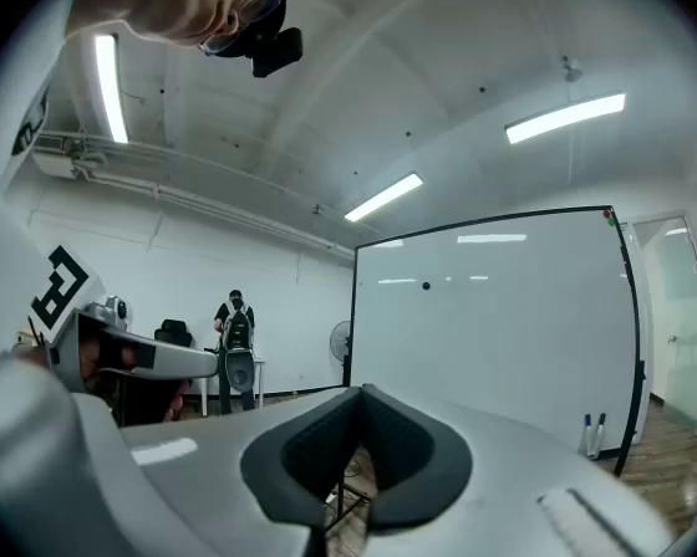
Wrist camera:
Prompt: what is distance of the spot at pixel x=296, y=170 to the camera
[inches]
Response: 110.4in

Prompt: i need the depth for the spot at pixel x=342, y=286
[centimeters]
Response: 372.0cm

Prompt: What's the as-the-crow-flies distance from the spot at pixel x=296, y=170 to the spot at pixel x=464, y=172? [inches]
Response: 99.5in

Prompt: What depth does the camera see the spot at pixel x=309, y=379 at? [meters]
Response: 2.988m

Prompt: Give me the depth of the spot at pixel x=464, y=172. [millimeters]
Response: 2223mm

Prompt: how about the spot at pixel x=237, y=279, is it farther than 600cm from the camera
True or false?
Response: false

